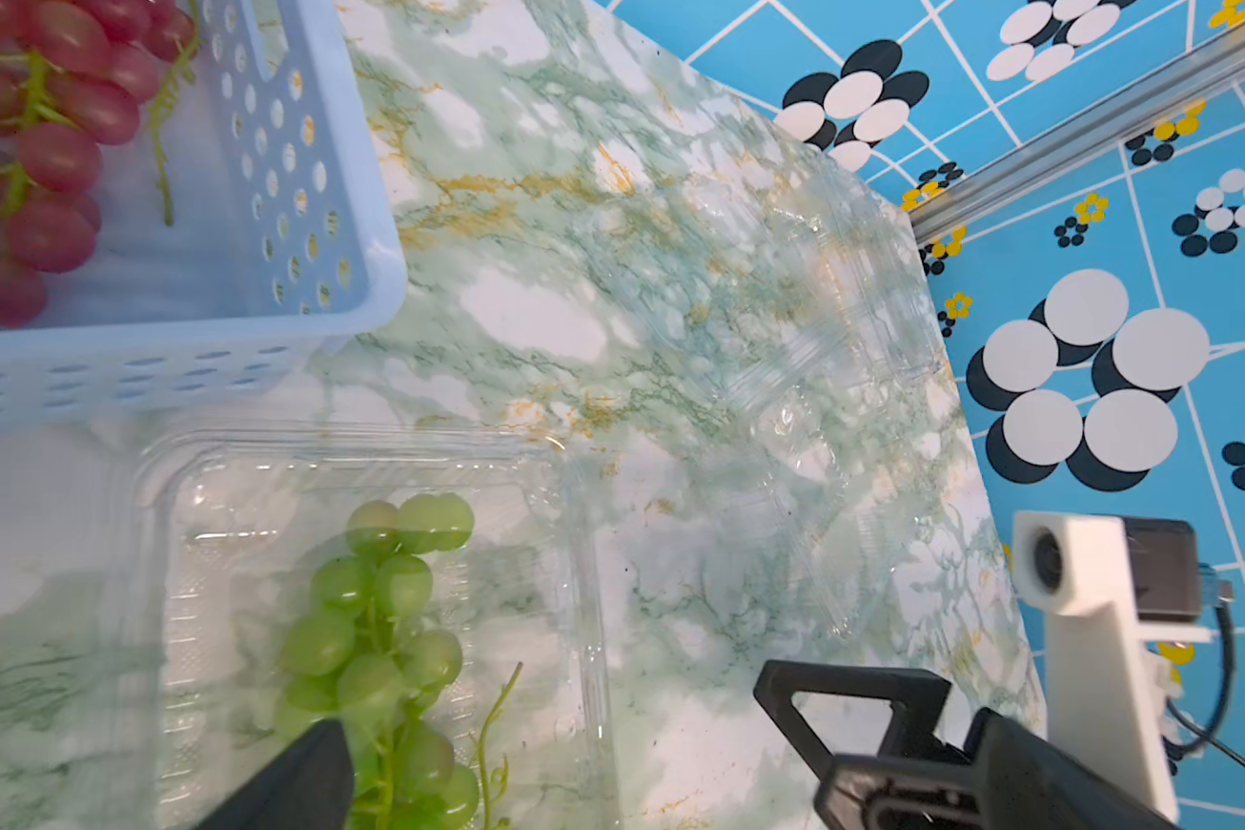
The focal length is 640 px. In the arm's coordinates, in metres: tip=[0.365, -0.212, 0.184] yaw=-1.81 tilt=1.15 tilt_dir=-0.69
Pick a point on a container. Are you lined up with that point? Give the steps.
Container: at (243, 498)
Spot straight below the gripper: (281, 761)
Offset right in the picture: about -0.031 m
Offset up in the picture: about 0.074 m
Picture right, in the arm's axes = (cos(yaw), sin(yaw)) = (cos(-1.81), sin(-1.81)) = (-0.237, -0.972)
Picture up, in the arm's axes = (-sin(yaw), cos(yaw)) = (0.972, -0.237)
Move = offset right * picture right + offset up * picture up = -0.031 * (-0.237, -0.972) + 0.074 * (0.972, -0.237) = (0.079, 0.013) m
New position = tip + move = (0.365, -0.212) + (0.079, 0.013) = (0.444, -0.199) m
Distance to move = sqrt(0.079^2 + 0.013^2) = 0.080 m
Lined up (within 0.02 m)? 0.080 >= 0.02, so no
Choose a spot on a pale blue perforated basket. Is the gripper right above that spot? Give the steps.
Pale blue perforated basket: at (275, 159)
Spot straight below the gripper: (281, 761)
Offset right in the picture: about -0.060 m
Offset up in the picture: about 0.165 m
Picture right, in the arm's axes = (cos(yaw), sin(yaw)) = (cos(-1.81), sin(-1.81)) = (-0.237, -0.972)
Picture up, in the arm's axes = (-sin(yaw), cos(yaw)) = (0.972, -0.237)
Move = offset right * picture right + offset up * picture up = -0.060 * (-0.237, -0.972) + 0.165 * (0.972, -0.237) = (0.175, 0.019) m
New position = tip + move = (0.365, -0.212) + (0.175, 0.019) = (0.540, -0.193) m
Distance to move = sqrt(0.175^2 + 0.019^2) = 0.176 m
Lined up (within 0.02 m)? 0.176 >= 0.02, so no
